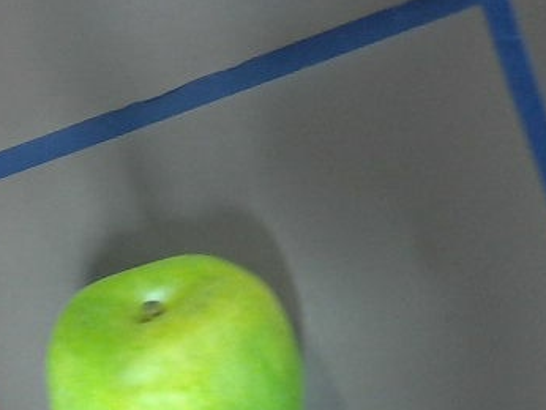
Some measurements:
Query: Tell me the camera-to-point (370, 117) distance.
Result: About 269 millimetres
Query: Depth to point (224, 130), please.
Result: About 271 millimetres
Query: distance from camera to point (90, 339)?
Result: About 220 millimetres
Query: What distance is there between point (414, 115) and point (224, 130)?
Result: About 68 millimetres
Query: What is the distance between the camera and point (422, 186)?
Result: About 270 millimetres
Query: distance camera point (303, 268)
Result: About 273 millimetres
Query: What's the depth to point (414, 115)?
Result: About 268 millimetres
